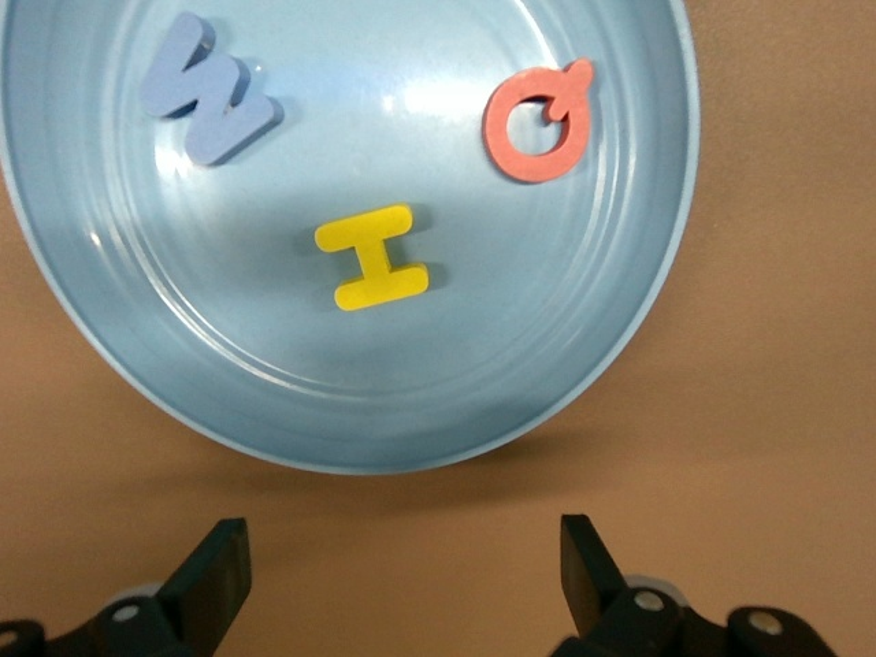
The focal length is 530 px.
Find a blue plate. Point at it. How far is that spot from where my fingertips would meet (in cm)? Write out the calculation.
Where the fingertips would meet: pixel (405, 523), depth ≈ 16.4 cm
Blue plate: pixel (601, 344), depth ≈ 16.7 cm
Forward = object depth - fingertip depth = 16.7 - 16.4 = 0.3 cm
Right of the fingertips ≈ 6.2 cm
Down from the fingertips ≈ -5.5 cm
Distance = √(forward² + right² + down²) = √(0.3² + 6.2² + (-5.5)²) = 8.3 cm
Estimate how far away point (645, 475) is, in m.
0.208
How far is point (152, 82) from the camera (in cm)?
15.9
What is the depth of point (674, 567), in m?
0.222
